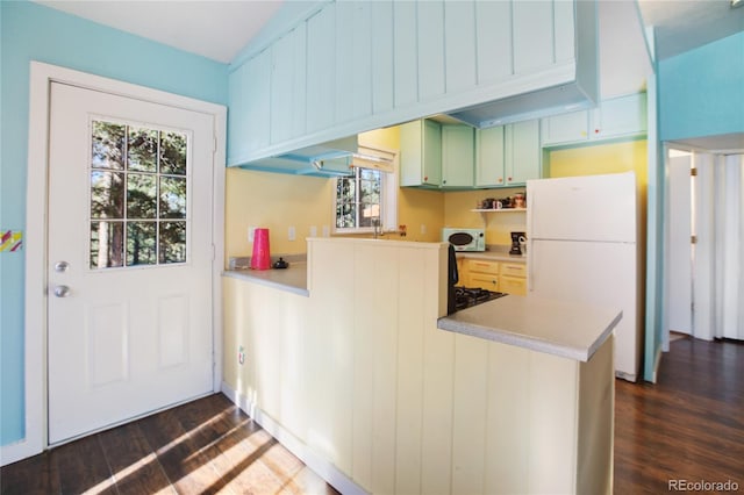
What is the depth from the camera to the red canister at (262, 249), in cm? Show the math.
Edge pixels: (261, 227), (260, 270)
True span parallel to the image plane ≈ 32.1 cm
Span in the image = √((261 - 260)² + (270 - 227)²) = 43 px
Focal length ≈ 360 px
Distance = focal length × true span / span in the image = 360 × 32.1 / 43 = 268.7 cm
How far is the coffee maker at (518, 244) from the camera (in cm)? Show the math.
Edge pixels: (517, 231), (517, 255)
True span parallel to the image plane ≈ 26.3 cm
Span in the image = 255 - 231 = 24 px
Distance = focal length × true span / span in the image = 360 × 26.3 / 24 = 394.5 cm
